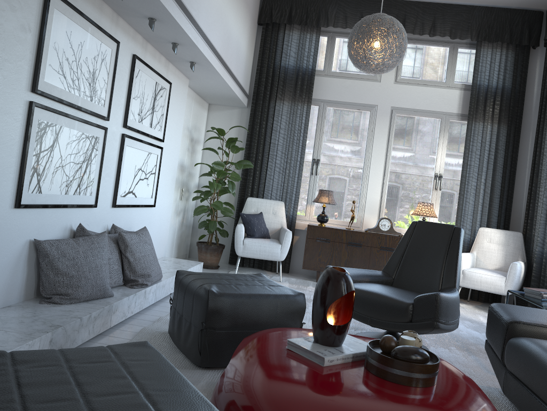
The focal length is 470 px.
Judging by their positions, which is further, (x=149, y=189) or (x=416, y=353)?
(x=149, y=189)

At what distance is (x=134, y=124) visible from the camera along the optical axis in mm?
3478

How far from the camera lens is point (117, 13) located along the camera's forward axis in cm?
304

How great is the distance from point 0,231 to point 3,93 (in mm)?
633

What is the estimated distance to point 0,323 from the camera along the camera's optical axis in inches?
80.8

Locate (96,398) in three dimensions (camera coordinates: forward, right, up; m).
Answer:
(1.00, -0.37, -0.45)

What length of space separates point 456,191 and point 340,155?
4.59ft

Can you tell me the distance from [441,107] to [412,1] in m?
1.26

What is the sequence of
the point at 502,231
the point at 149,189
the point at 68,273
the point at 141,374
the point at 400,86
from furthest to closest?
the point at 400,86
the point at 502,231
the point at 149,189
the point at 68,273
the point at 141,374

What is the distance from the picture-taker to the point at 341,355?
1631 millimetres

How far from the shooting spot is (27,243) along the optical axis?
7.93ft

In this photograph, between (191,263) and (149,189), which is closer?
(149,189)

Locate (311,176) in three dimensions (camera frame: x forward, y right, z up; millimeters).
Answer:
(5622, 447, 114)

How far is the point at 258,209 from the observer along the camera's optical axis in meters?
5.37

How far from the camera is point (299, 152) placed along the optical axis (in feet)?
18.2

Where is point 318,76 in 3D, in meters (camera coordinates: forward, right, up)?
(5.67, 0.54, 1.32)

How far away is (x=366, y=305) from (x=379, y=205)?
9.27ft

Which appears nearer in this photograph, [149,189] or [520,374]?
[520,374]

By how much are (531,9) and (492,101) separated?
1107mm

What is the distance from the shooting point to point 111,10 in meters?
2.97

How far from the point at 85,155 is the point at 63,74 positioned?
53 centimetres

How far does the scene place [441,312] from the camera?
8.41 feet

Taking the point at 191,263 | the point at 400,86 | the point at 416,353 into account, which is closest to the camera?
the point at 416,353
